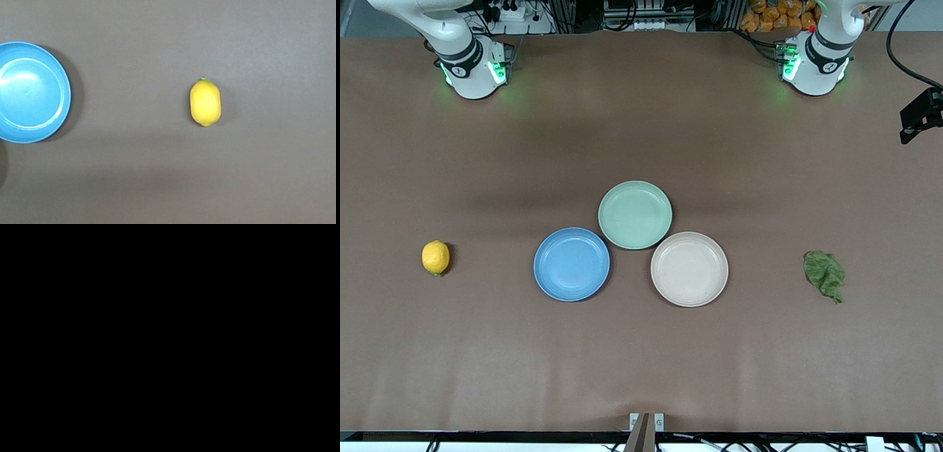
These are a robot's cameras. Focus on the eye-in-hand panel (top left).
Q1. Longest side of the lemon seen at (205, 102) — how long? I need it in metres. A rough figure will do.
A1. 0.09 m

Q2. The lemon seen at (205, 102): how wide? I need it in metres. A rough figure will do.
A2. 0.06 m

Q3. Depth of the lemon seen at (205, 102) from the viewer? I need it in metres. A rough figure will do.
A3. 0.57 m

